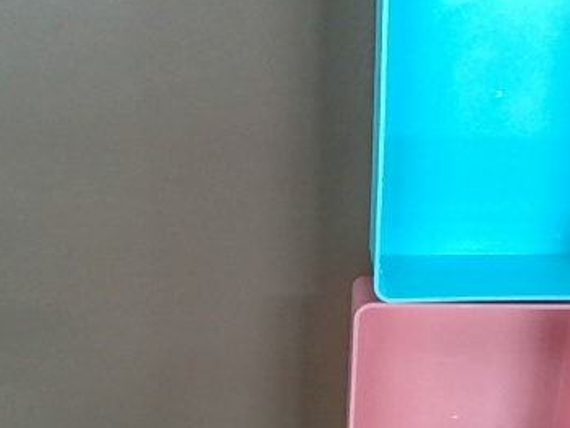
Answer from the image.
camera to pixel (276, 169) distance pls 0.592 meters, roughly.
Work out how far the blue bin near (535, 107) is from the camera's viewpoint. Maybe 0.580 meters.
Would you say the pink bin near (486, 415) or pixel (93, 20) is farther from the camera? The pink bin near (486, 415) lies farther out.
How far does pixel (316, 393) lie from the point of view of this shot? Depth: 0.643 meters.
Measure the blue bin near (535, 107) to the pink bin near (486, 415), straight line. approx 0.317 meters
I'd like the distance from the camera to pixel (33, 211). Roughly 0.601 meters from the viewpoint.
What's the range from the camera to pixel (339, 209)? The depth is 0.600 meters.
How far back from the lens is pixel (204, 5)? About 0.561 meters.
